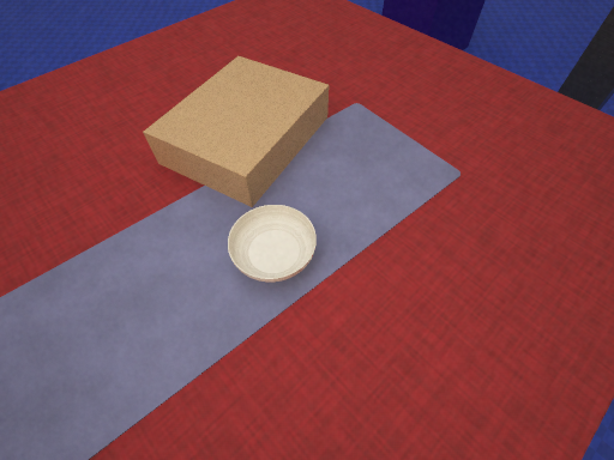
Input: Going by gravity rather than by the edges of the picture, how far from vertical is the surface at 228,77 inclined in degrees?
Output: 90
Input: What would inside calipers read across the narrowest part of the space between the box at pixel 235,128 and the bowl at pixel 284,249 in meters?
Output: 0.029
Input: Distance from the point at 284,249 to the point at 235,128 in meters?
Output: 0.193
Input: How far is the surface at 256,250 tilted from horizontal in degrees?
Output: 1
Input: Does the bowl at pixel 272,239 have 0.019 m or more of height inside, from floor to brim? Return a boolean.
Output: true
